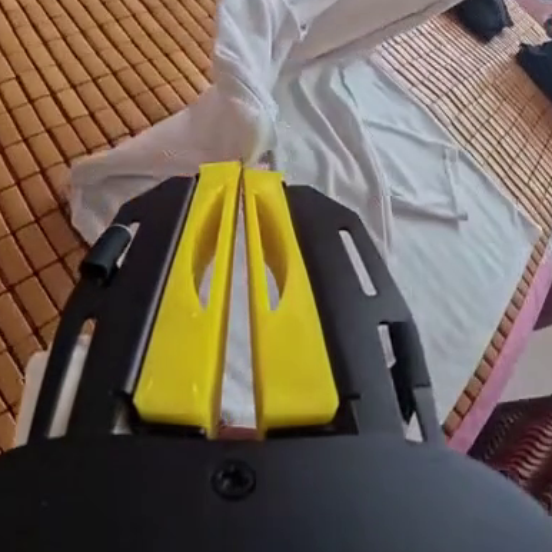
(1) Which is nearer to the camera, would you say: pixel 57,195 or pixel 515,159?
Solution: Pixel 57,195
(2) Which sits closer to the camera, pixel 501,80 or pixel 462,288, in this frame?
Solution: Pixel 462,288
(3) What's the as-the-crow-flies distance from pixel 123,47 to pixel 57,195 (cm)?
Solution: 21.4 centimetres
